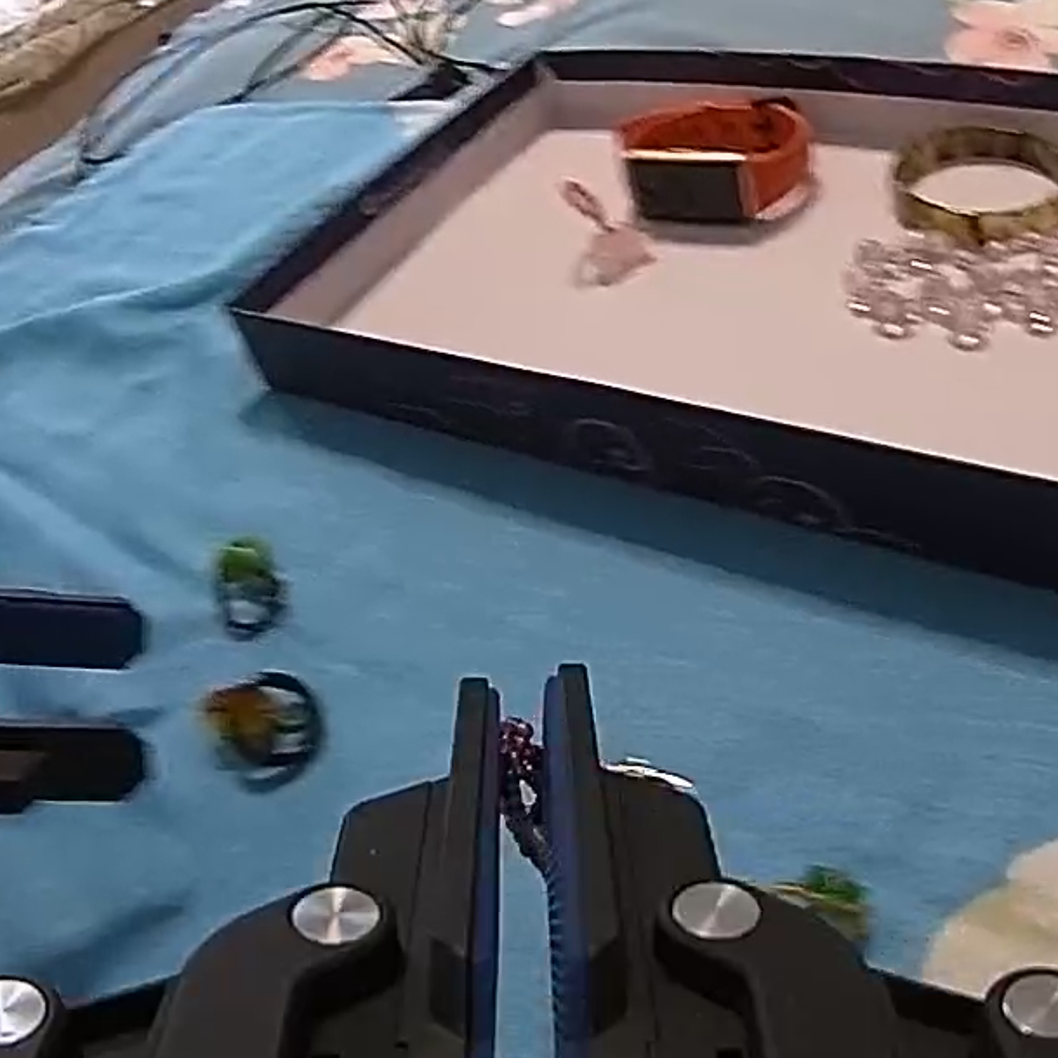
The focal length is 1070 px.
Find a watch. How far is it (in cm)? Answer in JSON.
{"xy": [751, 172], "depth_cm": 32.0}
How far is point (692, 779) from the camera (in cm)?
19.6
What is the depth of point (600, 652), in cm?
22.7
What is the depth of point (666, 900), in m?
0.079
